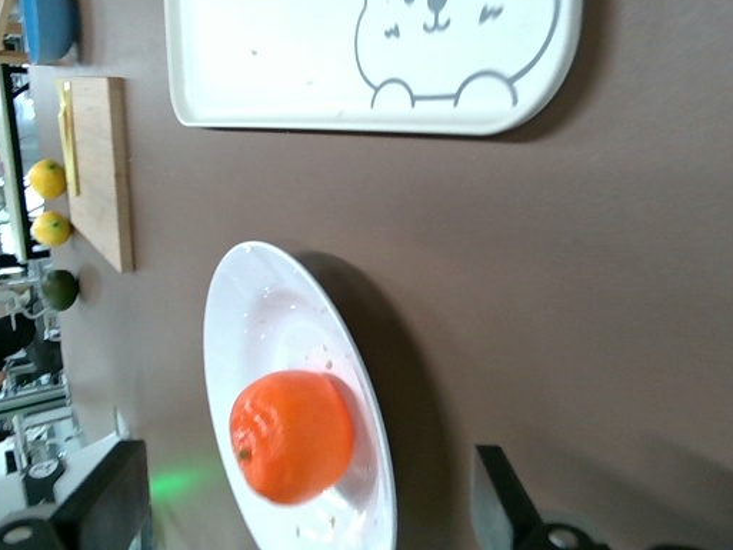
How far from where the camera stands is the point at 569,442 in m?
0.212

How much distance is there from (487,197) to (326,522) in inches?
9.55

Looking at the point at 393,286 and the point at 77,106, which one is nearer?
the point at 393,286

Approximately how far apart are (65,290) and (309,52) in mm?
941

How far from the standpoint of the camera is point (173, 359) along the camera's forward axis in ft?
2.012

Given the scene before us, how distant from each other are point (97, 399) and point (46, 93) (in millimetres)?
598

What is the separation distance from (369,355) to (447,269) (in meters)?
0.083

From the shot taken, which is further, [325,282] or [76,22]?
[76,22]

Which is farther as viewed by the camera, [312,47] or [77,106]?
[77,106]

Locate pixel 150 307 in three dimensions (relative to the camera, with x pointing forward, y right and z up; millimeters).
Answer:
(655, -258, -39)

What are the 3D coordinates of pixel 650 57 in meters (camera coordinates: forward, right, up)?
(0.166, 0.086, 0.066)

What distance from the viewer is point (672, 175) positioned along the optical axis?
6.58 inches

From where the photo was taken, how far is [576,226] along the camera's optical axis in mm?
195

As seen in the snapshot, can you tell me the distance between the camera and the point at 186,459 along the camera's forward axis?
0.627 metres

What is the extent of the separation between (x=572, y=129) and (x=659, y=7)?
44mm

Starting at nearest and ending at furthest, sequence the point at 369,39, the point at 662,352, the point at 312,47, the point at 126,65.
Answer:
the point at 662,352 < the point at 369,39 < the point at 312,47 < the point at 126,65

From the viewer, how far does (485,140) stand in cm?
22.2

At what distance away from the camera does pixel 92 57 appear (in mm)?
727

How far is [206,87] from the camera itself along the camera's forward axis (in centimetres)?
42.3

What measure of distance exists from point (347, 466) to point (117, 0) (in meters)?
0.562

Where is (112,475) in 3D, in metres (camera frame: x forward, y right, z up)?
(0.128, -0.059, -0.047)

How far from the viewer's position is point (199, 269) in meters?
0.504

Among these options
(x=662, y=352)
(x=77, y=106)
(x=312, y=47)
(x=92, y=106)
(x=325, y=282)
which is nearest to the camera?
(x=662, y=352)
